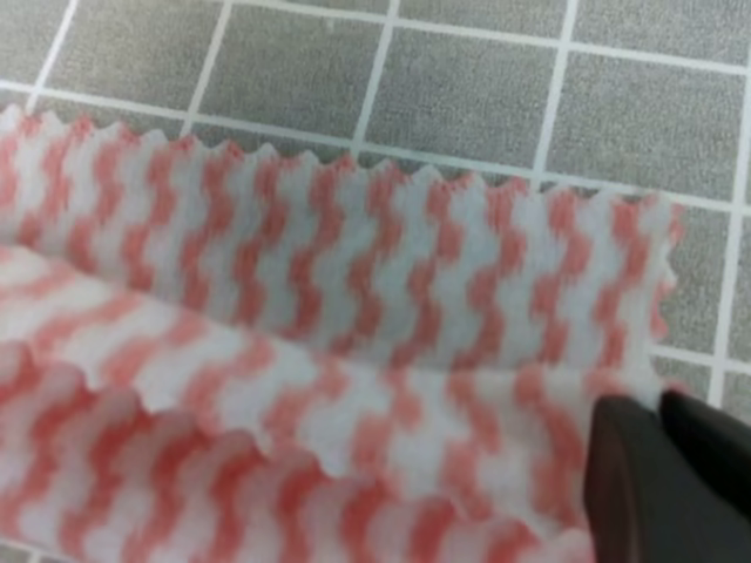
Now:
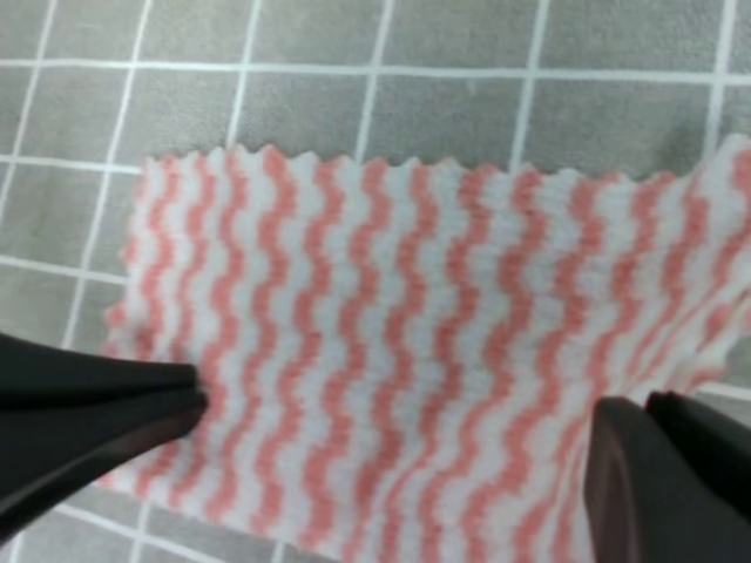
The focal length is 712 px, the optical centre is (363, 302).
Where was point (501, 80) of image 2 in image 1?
[360, 23]
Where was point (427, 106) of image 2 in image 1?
[283, 38]
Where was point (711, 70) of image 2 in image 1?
[557, 37]
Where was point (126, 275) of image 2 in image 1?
out of view
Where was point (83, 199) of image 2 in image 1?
out of view
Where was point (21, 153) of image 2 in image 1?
out of view
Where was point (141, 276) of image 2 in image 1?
out of view
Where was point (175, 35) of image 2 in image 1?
out of view
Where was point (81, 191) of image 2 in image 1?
out of view
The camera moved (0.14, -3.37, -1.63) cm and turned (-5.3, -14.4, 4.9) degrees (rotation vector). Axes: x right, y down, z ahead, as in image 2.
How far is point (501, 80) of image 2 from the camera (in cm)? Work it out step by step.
Same point in image 1: (360, 23)
Lens distortion: small
Without the rotation = (360, 23) rotated by (5.3, 14.4, -4.9) degrees = (517, -72)
Parallax in y = -72 - 80 = -152 px
Pixels from centre = -72 - 302 = -374 px
Depth = (focal length * move down - pixels from centre * move ahead) / parallax = (712 * (-3.37) - (-374) * (-1.63)) / (-152) = (-2399.44 - 609.62) / (-152) = -3009.06 / (-152) = 19.8 cm
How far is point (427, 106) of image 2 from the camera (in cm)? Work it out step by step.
Same point in image 1: (283, 38)
Lens distortion: small
Without the rotation = (283, 38) rotated by (5.3, 14.4, -4.9) degrees = (437, -39)
Parallax in y = -39 - 106 = -145 px
Pixels from centre = -39 - 302 = -341 px
Depth = (focal length * move down - pixels from centre * move ahead) / parallax = (712 * (-3.37) - (-341) * (-1.63)) / (-145) = (-2399.44 - 555.83) / (-145) = -2955.27 / (-145) = 20.4 cm
